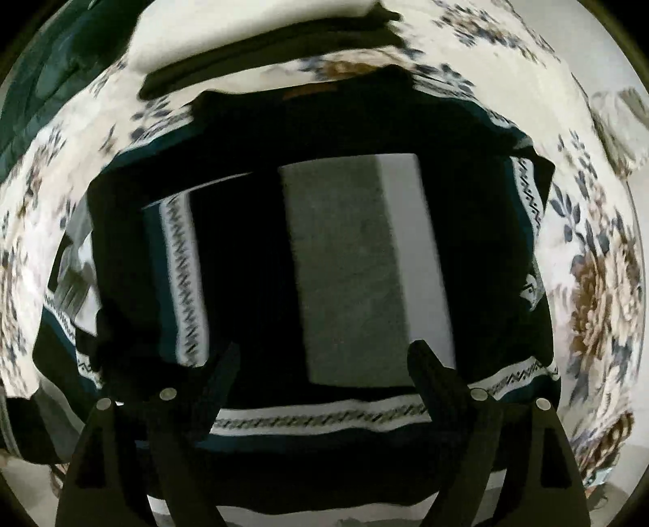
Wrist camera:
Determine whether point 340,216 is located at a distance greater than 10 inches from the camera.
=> No.
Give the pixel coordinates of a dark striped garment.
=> 252,259
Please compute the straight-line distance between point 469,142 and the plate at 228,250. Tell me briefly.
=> I can't see the plate here.
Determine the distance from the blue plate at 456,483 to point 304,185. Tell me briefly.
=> I can't see the blue plate here.
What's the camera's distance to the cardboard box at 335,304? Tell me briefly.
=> There isn't a cardboard box in this view.
